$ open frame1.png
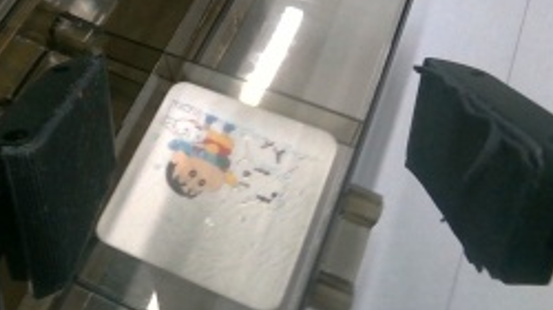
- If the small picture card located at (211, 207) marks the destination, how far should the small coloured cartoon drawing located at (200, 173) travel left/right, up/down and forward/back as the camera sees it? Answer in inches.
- 0.1 in right, 0.4 in down, 0.2 in back
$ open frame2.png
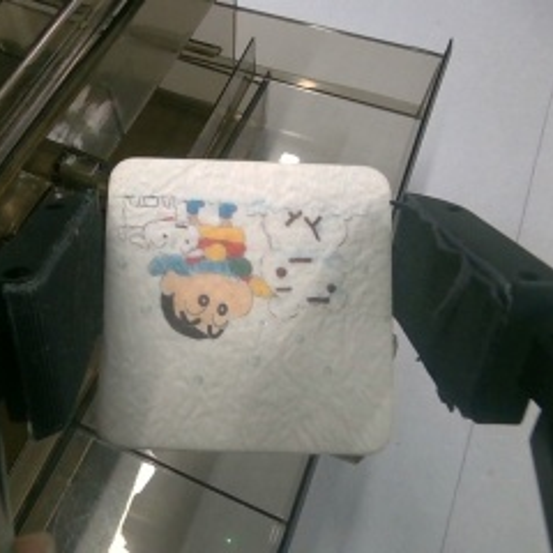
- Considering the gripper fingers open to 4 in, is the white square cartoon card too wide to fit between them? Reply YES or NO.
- NO
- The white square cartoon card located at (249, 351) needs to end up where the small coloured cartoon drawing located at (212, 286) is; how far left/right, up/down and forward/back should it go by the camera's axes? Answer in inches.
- 0.3 in left, 0.4 in up, 0.1 in forward
